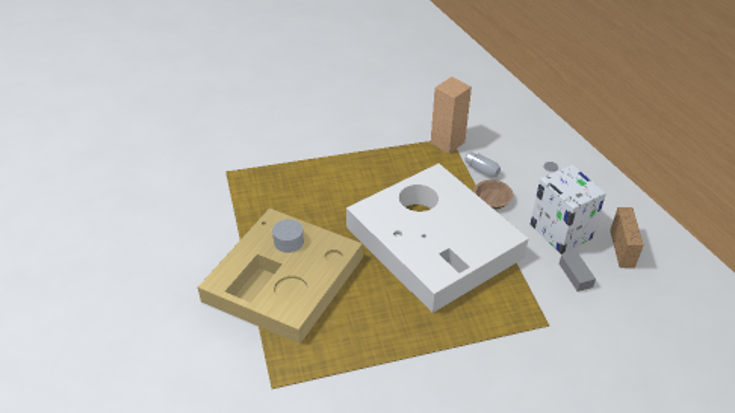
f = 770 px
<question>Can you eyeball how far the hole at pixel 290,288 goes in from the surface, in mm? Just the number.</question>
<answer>4</answer>
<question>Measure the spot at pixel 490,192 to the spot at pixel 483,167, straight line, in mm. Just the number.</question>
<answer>39</answer>
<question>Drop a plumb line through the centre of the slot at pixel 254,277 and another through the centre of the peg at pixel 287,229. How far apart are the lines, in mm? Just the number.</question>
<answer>64</answer>
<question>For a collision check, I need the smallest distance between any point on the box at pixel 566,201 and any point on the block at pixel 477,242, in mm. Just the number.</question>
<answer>43</answer>
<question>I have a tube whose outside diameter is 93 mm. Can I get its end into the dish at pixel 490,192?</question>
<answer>nope</answer>
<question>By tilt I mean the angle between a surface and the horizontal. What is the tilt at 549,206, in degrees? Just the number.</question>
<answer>90</answer>
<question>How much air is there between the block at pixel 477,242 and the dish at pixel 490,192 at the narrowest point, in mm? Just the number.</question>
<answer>13</answer>
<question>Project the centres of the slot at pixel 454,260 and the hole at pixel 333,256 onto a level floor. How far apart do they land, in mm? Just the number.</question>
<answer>137</answer>
